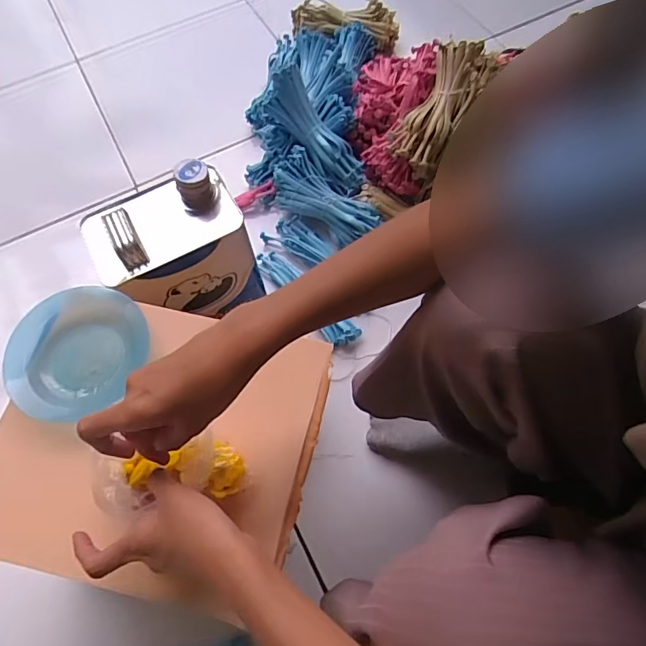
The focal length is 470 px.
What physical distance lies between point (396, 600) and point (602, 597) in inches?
4.89

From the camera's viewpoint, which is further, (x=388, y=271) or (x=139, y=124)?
(x=139, y=124)

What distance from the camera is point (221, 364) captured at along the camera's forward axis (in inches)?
12.04

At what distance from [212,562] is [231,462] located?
0.11m

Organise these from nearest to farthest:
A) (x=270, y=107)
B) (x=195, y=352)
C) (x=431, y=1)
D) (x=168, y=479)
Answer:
(x=195, y=352)
(x=168, y=479)
(x=270, y=107)
(x=431, y=1)

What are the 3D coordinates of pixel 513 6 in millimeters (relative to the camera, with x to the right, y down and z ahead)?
(528, -877, 1282)

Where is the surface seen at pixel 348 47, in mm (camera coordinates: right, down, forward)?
(46, -511, 859)

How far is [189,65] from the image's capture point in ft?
3.71

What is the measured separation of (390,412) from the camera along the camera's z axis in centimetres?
52.5

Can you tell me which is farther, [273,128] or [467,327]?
[273,128]

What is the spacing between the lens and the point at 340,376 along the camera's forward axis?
68.9 centimetres

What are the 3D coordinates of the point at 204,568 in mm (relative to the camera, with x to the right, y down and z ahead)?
(-71, 146, 290)

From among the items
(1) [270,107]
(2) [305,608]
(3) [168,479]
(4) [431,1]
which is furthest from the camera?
(4) [431,1]

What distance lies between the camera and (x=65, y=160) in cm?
121.8

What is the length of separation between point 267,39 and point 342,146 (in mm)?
538

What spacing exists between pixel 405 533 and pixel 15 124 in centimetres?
117.8

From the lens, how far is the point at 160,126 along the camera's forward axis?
1295mm

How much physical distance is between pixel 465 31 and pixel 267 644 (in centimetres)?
152.8

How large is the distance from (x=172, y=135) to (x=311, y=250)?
83.6cm

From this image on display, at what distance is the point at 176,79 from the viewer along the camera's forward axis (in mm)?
1162

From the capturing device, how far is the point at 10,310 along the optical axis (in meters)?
0.84

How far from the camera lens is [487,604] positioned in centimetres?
24.8

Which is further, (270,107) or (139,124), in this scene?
(139,124)
